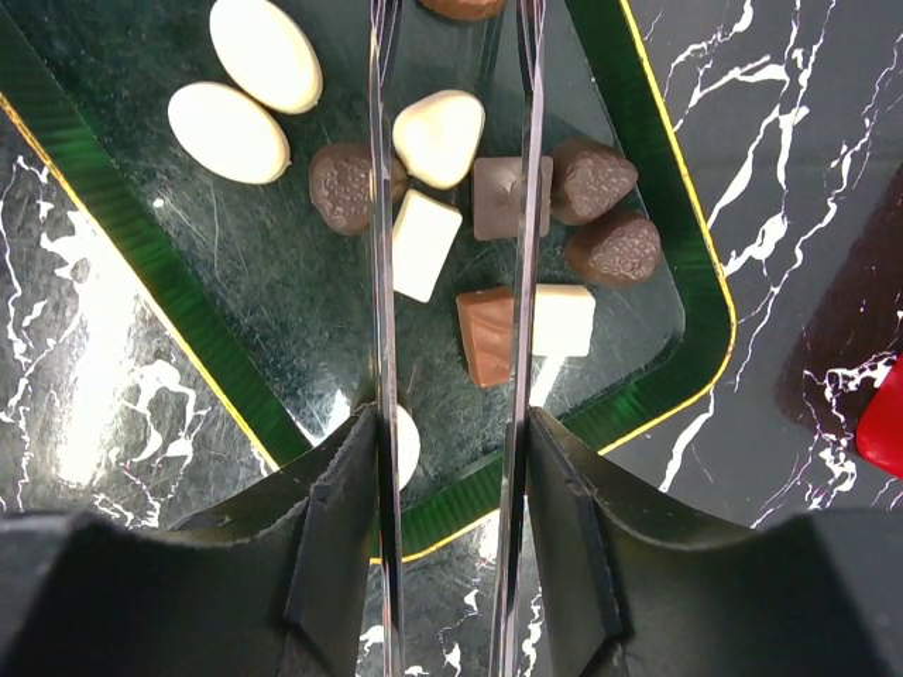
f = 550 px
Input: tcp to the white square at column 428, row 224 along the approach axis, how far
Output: 2.9 in
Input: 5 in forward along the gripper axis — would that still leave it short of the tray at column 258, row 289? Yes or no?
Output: no
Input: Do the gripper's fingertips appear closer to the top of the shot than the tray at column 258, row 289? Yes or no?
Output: no
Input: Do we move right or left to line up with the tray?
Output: left
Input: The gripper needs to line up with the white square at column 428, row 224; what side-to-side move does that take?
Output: left by 0.3 in
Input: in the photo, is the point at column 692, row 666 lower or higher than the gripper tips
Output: lower
